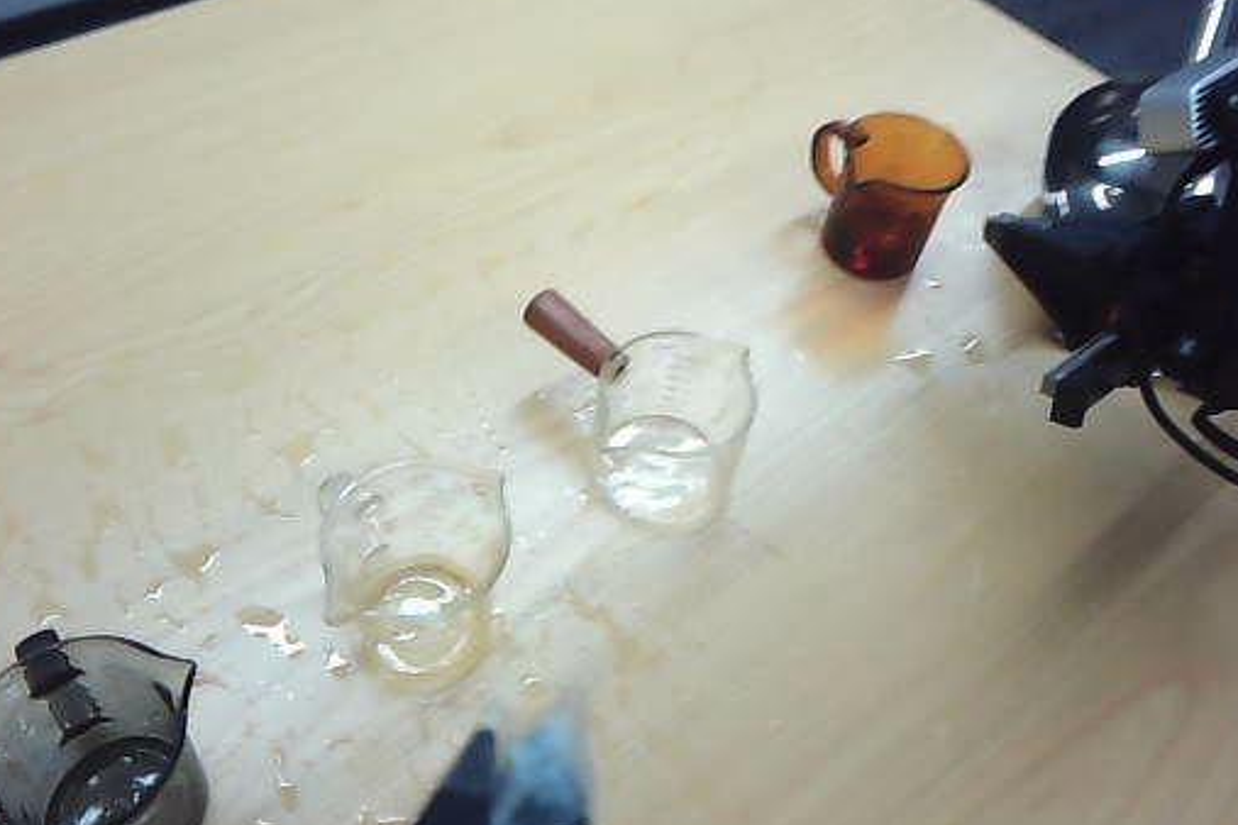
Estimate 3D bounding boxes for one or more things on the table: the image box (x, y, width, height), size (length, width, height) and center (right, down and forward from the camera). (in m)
1. gray glass measuring cup: [525, 290, 232, 242], [0.095, 0.091, 0.043], [0.025, -0.011, 0.458] m

